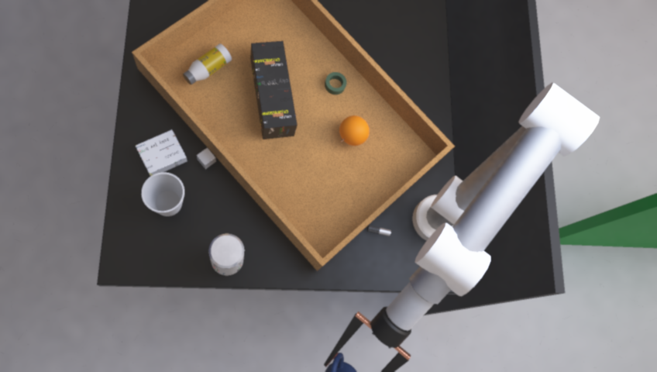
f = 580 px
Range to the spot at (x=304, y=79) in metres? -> 1.33 meters
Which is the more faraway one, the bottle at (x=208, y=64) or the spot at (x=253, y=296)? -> the spot at (x=253, y=296)
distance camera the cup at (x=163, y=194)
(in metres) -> 1.21 meters
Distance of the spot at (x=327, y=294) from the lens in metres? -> 2.00 meters
